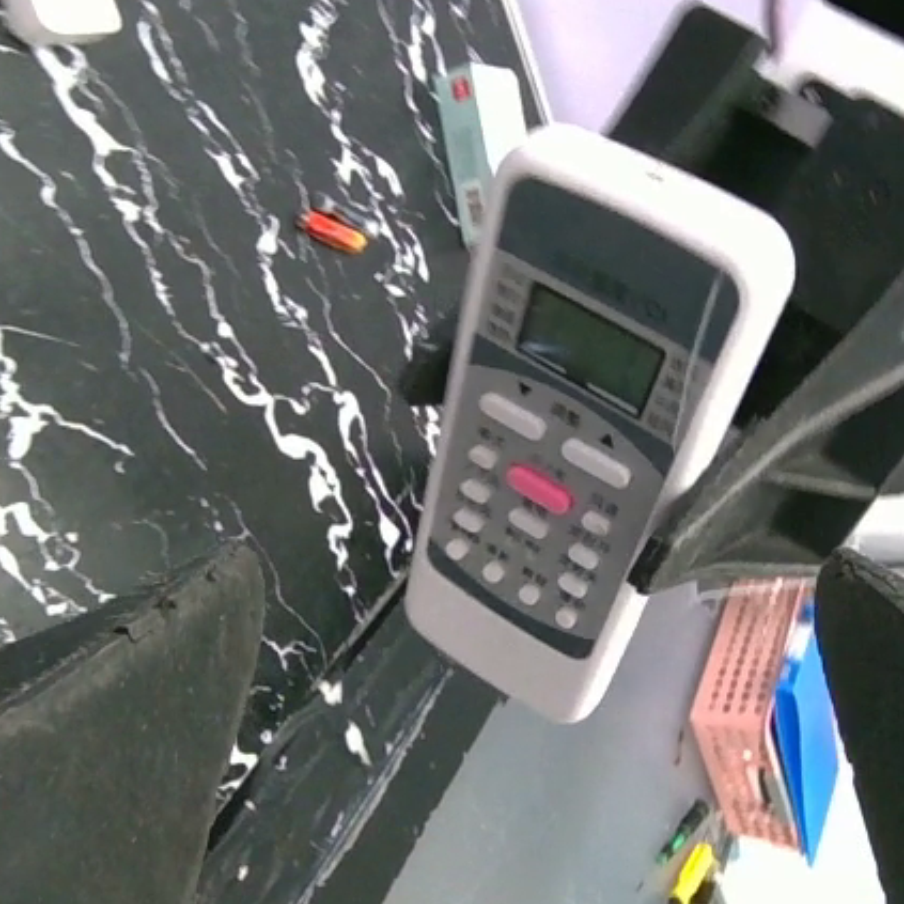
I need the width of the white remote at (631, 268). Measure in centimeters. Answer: 5.0 cm
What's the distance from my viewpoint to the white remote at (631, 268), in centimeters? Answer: 15.1 cm
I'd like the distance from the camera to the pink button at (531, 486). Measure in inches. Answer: 7.1 in
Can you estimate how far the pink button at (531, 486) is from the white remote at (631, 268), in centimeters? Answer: 5.0 cm
